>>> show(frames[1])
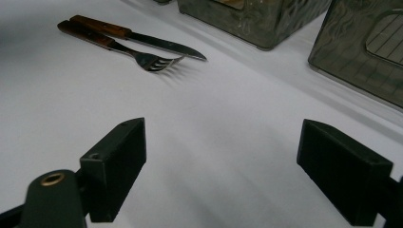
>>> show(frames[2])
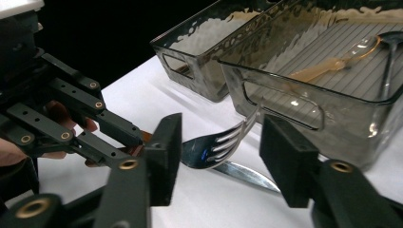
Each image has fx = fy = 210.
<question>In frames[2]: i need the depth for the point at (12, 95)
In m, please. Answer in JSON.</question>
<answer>{"result_m": 0.15}</answer>
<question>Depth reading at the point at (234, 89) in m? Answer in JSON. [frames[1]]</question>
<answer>{"result_m": 0.18}</answer>
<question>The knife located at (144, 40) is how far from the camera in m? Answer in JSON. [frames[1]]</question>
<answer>{"result_m": 0.24}</answer>
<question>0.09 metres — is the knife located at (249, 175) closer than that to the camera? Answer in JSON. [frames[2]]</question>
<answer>{"result": false}</answer>
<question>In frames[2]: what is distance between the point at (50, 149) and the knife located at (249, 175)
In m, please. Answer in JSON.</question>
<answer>{"result_m": 0.16}</answer>
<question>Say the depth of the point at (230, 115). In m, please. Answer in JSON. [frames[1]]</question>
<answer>{"result_m": 0.16}</answer>
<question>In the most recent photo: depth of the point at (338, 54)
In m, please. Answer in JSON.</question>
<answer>{"result_m": 0.28}</answer>
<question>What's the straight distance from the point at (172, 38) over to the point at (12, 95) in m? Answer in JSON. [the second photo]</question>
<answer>{"result_m": 0.27}</answer>
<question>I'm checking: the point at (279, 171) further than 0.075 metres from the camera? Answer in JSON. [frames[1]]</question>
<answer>{"result": true}</answer>
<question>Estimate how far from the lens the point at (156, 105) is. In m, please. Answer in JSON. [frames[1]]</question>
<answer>{"result_m": 0.18}</answer>
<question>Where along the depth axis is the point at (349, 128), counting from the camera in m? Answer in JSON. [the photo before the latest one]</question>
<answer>{"result_m": 0.15}</answer>
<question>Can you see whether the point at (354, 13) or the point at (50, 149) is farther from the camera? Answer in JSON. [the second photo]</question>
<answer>{"result": "point at (354, 13)"}</answer>
